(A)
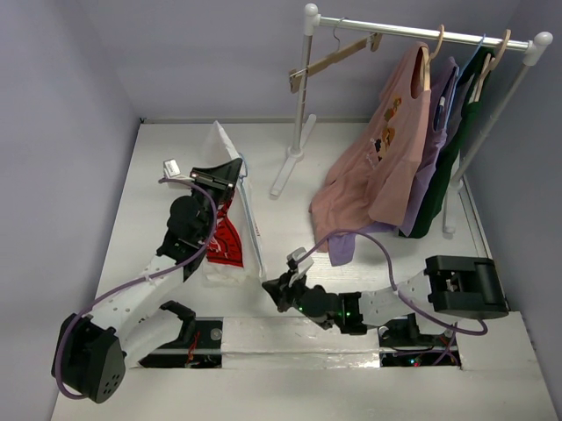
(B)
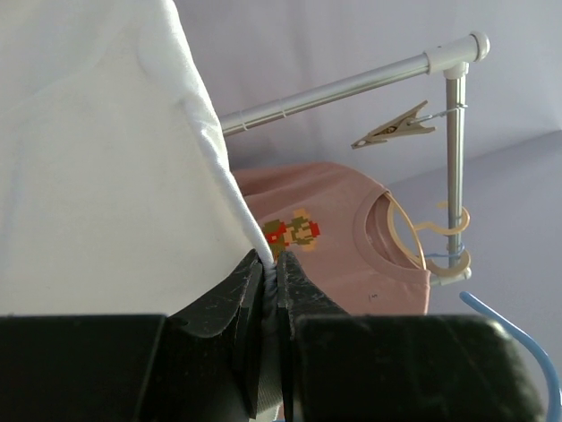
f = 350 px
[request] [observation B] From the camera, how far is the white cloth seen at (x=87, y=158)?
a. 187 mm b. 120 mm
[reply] a
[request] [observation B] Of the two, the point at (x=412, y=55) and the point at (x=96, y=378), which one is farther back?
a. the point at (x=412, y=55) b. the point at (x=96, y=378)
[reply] a
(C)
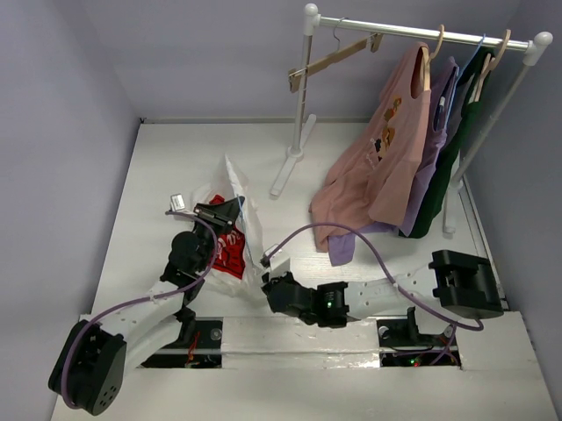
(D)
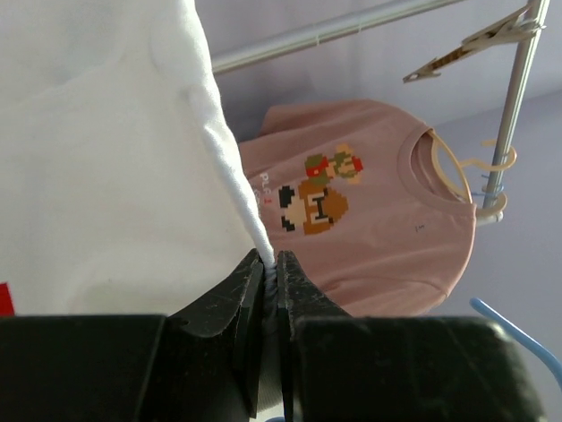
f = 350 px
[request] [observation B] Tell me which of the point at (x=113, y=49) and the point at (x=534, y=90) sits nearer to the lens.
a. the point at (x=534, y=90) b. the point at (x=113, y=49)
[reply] b
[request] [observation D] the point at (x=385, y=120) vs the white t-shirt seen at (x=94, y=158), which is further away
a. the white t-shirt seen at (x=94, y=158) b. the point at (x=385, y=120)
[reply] b
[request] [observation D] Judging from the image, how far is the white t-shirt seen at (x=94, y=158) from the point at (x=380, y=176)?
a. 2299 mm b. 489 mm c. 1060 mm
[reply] b
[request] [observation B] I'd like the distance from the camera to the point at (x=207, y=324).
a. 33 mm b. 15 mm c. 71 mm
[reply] c
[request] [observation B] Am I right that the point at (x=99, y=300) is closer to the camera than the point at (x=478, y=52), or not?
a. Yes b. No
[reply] a
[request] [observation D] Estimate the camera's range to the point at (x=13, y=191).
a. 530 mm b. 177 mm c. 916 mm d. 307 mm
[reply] b
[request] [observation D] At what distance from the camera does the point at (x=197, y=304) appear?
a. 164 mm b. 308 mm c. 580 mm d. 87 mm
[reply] d
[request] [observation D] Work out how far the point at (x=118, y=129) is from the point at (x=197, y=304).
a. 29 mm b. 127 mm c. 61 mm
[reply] b
